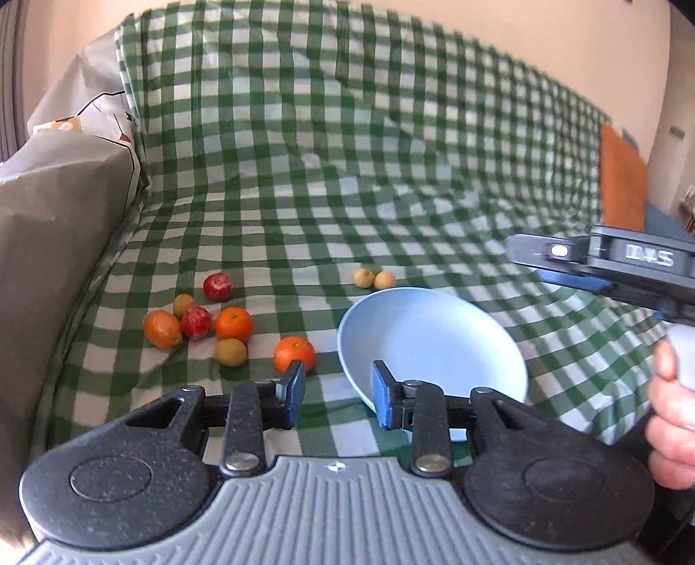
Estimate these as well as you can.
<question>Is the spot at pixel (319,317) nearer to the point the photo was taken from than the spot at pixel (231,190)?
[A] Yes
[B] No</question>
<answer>[A] Yes</answer>
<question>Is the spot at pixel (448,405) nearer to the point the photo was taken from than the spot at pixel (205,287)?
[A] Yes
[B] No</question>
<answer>[A] Yes</answer>
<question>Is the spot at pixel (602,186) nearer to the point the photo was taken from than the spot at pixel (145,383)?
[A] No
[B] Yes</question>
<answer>[A] No</answer>
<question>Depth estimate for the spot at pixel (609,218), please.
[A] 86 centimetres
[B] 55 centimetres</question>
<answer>[A] 86 centimetres</answer>
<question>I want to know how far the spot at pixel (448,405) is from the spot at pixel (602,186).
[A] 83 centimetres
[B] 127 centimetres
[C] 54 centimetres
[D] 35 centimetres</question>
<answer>[B] 127 centimetres</answer>
